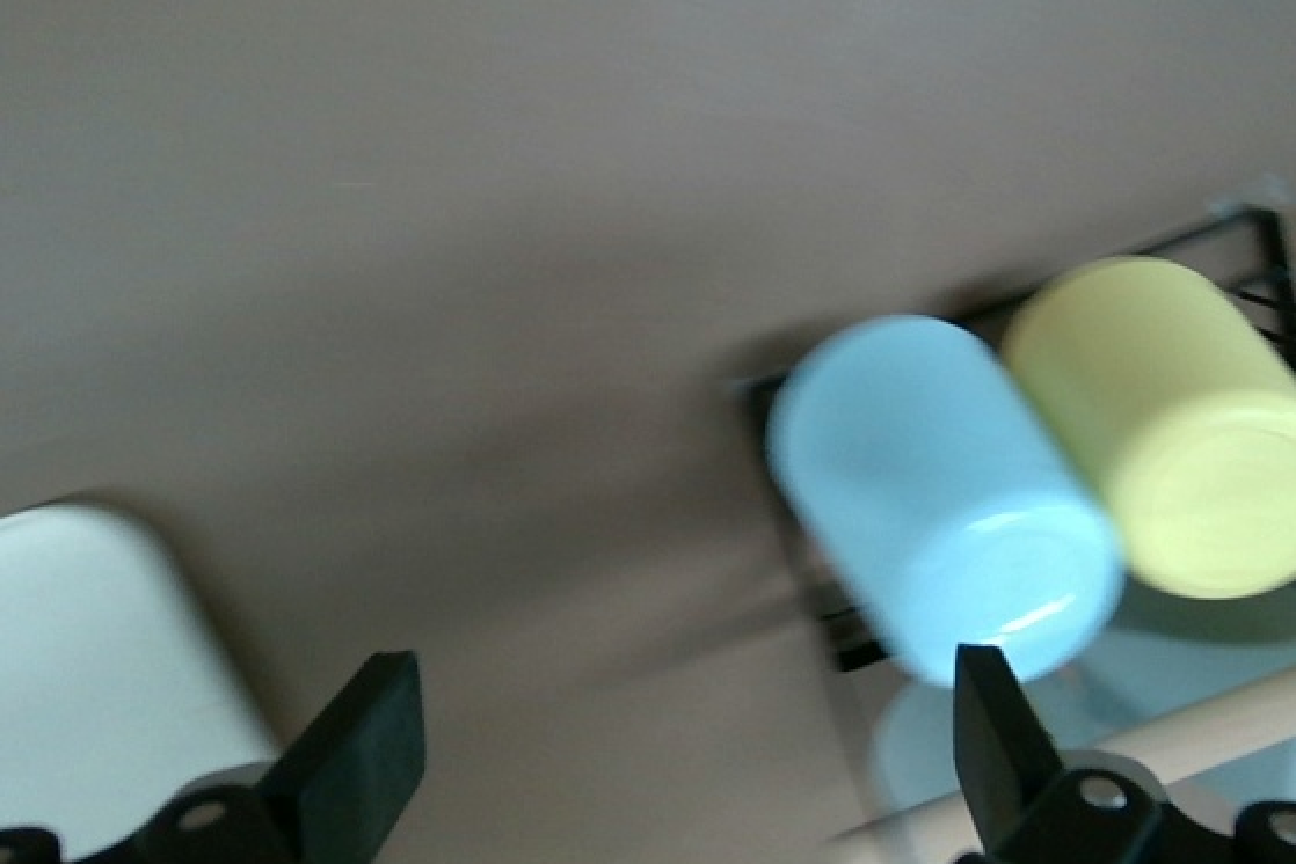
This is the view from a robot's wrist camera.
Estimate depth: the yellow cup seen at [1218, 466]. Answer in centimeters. Roughly 20.7 cm.
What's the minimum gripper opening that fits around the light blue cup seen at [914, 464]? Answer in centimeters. Roughly 6.5 cm.
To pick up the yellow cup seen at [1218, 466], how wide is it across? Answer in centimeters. Roughly 5.5 cm.
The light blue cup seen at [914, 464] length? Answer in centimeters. Roughly 11.4 cm.
